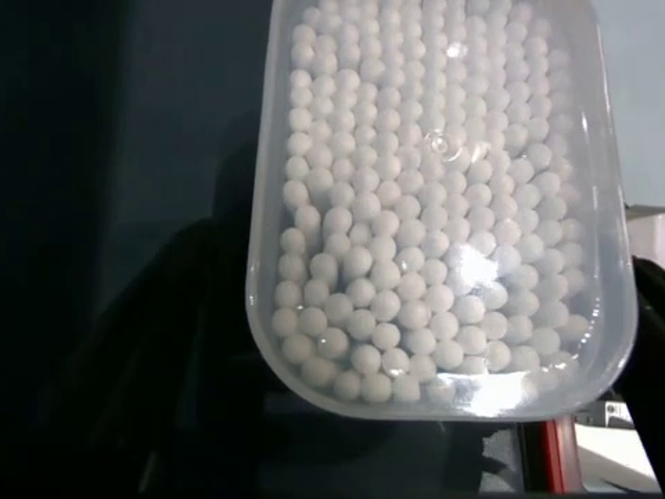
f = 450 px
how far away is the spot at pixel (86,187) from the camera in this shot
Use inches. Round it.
7 in
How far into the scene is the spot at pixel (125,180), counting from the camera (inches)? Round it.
7 in
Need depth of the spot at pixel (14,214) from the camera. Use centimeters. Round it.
17 cm
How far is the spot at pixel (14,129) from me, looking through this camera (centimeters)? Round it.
17 cm
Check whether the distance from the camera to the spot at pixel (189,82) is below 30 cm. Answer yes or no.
yes
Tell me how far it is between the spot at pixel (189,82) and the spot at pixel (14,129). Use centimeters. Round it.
7 cm
